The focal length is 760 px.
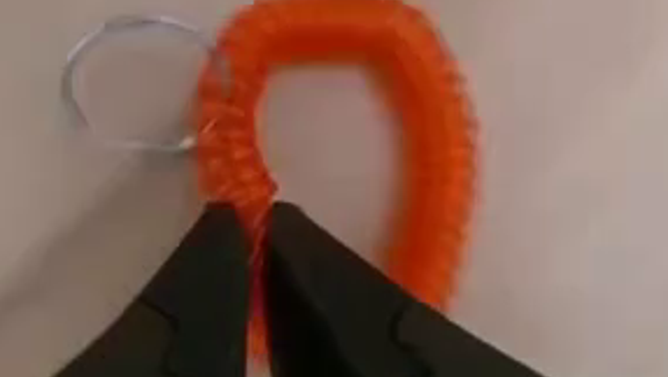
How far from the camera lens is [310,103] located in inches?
4.74

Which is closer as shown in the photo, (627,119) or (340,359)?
(340,359)

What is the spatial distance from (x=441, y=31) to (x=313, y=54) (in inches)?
0.86

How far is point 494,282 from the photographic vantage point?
0.126m

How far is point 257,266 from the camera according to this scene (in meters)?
0.091

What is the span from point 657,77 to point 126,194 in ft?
0.290

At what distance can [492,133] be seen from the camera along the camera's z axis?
0.417 feet

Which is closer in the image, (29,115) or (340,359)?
(340,359)

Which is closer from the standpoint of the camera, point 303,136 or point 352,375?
point 352,375

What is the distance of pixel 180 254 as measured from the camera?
3.35 inches

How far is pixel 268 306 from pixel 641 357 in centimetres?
7.0

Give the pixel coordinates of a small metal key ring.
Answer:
(131, 77)

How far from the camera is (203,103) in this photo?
11.6 centimetres

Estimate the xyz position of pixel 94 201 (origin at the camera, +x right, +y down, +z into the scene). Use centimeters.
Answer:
(-3.7, 0.2, 11.3)

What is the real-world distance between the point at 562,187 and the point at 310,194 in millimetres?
41

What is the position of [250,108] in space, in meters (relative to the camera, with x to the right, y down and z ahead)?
(-0.013, -0.012, 0.116)

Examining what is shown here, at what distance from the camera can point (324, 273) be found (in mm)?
83

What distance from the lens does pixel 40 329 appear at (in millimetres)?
111
